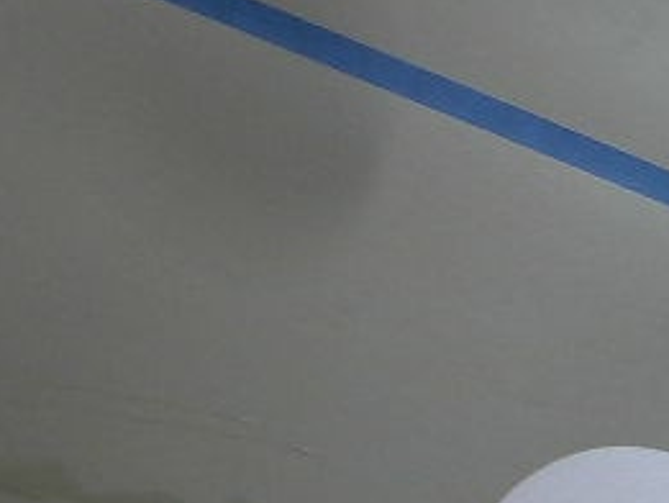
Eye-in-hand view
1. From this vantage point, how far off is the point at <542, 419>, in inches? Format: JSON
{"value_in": 14}
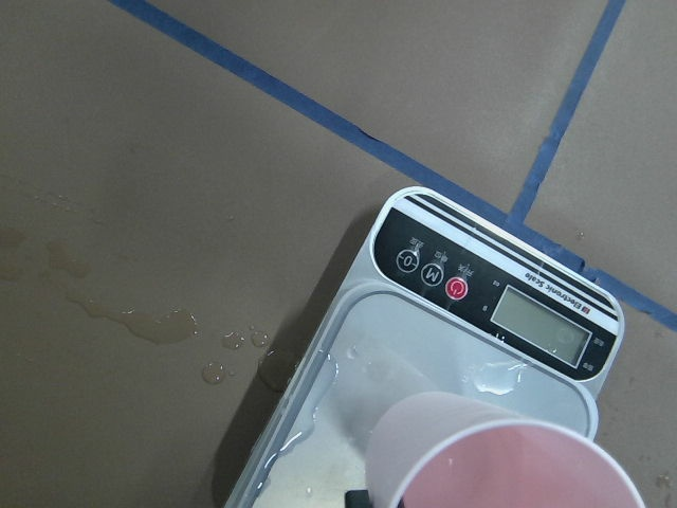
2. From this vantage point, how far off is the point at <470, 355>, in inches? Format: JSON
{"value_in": 10}
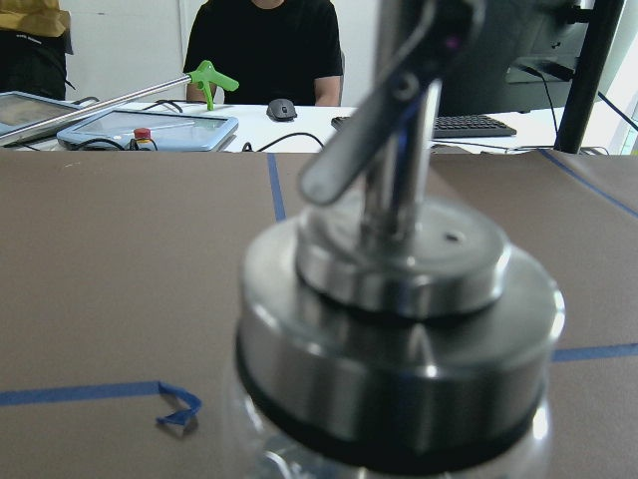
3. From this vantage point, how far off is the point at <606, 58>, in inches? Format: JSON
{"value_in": 27}
